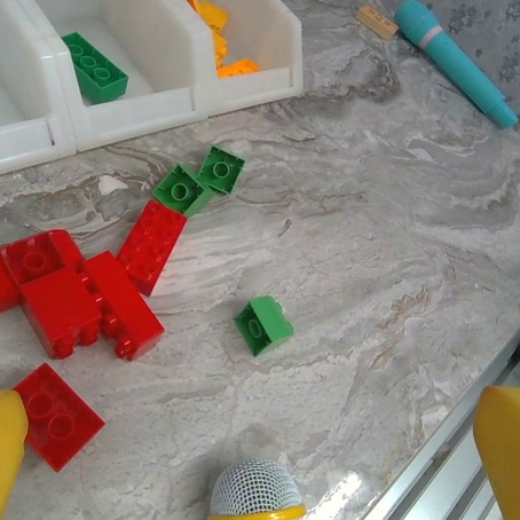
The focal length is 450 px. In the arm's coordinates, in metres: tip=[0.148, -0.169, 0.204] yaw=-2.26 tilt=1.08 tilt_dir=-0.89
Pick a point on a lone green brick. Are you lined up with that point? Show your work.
Lone green brick: at (262, 324)
Spot straight below the gripper: (122, 498)
Error right in the picture ~ 0.073 m
Error up in the picture ~ 0.102 m
Picture right, in the arm's axes = (cos(yaw), sin(yaw)) = (cos(-2.26), sin(-2.26)) = (-0.636, -0.772)
Picture up, in the arm's axes = (-sin(yaw), cos(yaw)) = (0.772, -0.636)
Move = error right * picture right + error up * picture up = 0.073 * (-0.636, -0.772) + 0.102 * (0.772, -0.636) = (0.032, -0.121) m
Goal = tip + move = (0.148, -0.169) + (0.032, -0.121) = (0.180, -0.290) m
Distance to move = sqrt(0.032**2 + (-0.121)**2) = 0.125 m
Lined up (within 0.02 m)? 0.125 >= 0.02, so no
